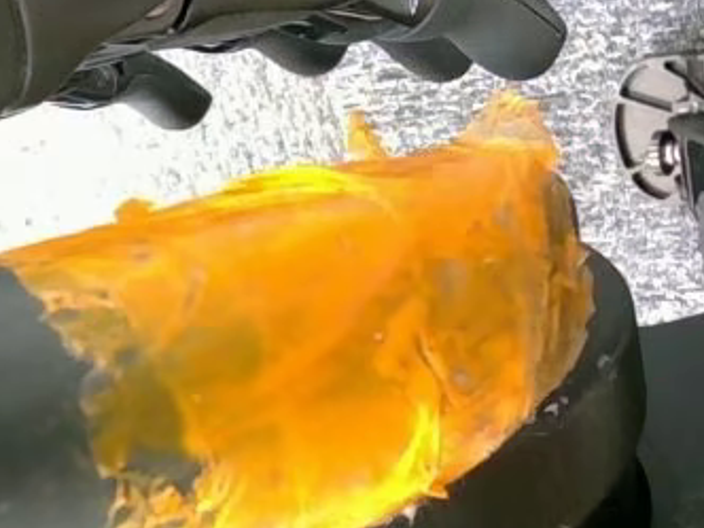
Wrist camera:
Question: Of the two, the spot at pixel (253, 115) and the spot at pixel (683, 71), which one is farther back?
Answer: the spot at pixel (253, 115)

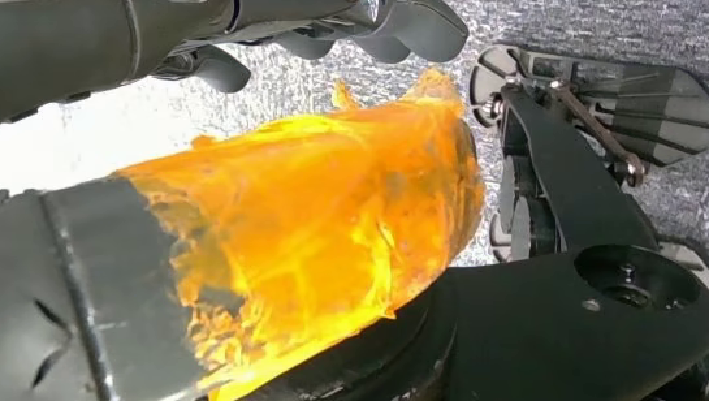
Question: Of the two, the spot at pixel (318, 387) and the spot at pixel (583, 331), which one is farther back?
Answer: the spot at pixel (583, 331)

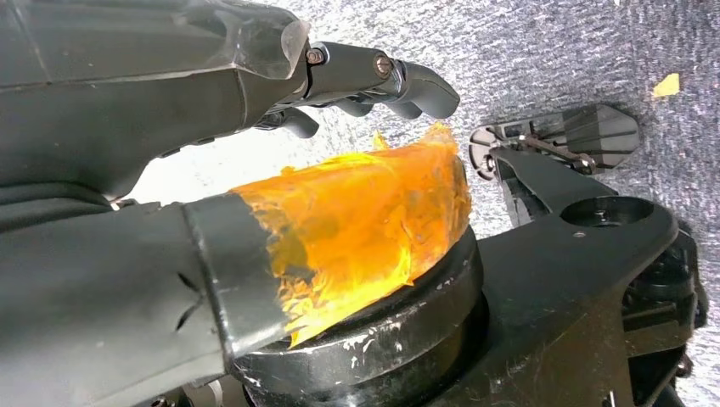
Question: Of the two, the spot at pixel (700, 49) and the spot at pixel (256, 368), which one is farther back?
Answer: the spot at pixel (700, 49)

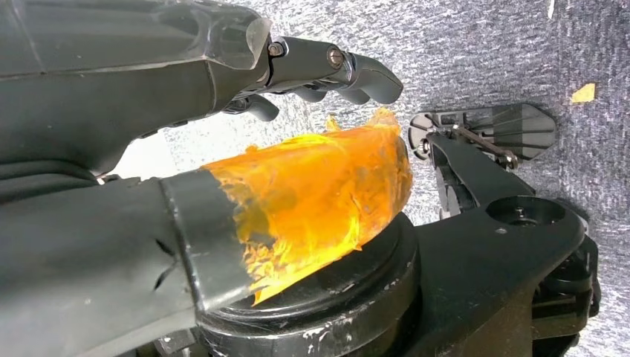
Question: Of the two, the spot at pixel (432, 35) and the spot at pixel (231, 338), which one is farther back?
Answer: the spot at pixel (432, 35)

